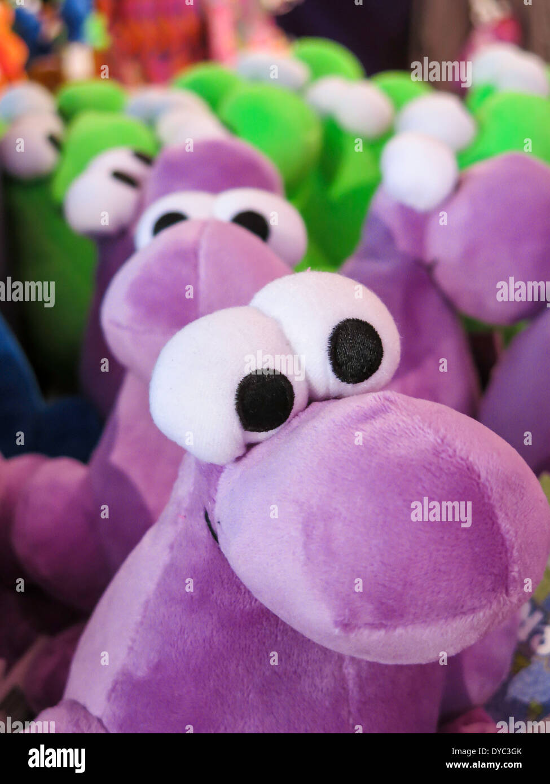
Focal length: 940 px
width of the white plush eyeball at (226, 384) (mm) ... 50
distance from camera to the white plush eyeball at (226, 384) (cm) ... 30.1
